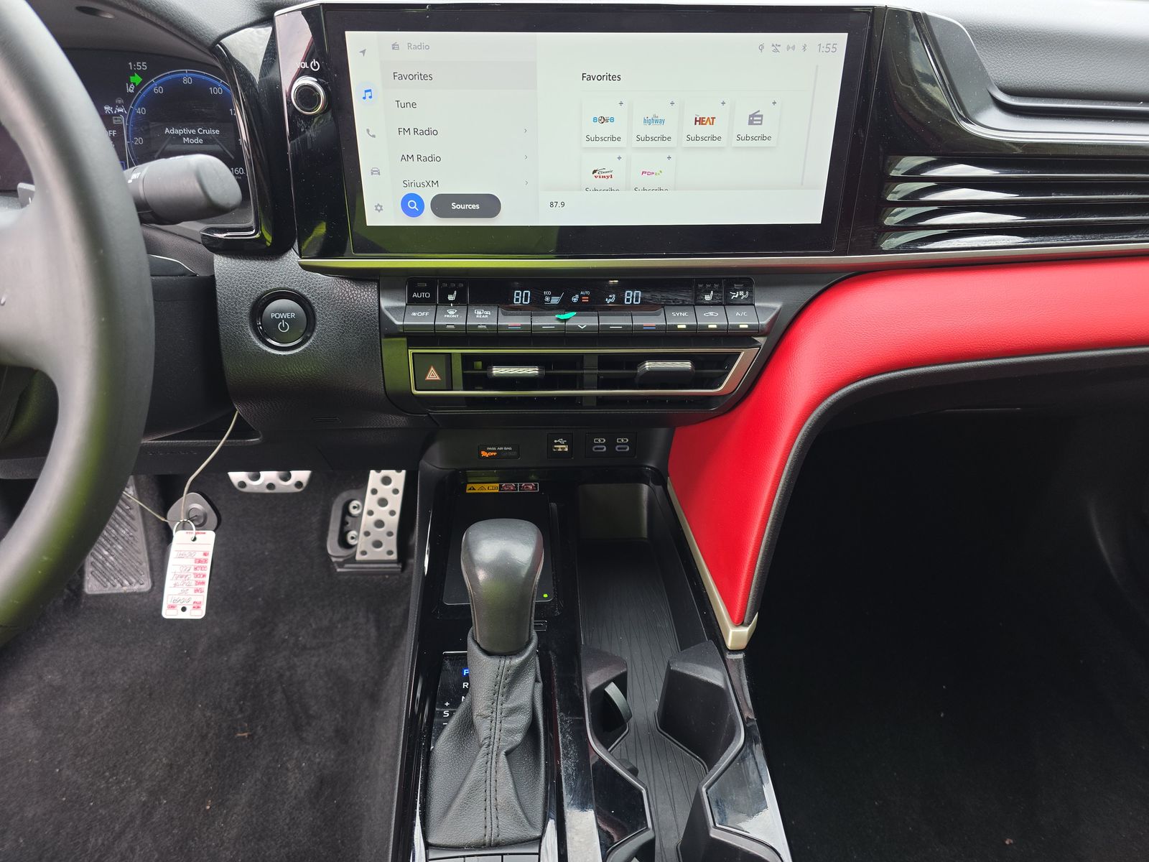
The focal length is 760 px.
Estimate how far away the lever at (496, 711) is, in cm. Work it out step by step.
Edges: (485, 521), (483, 847)
True size ≈ 18.0 cm
Apparent size = √((485 - 483)² + (847 - 521)²) = 326 px
Distance from the camera = focal length × true size / apparent size = 760 × 18.0 / 326 = 42.0 cm
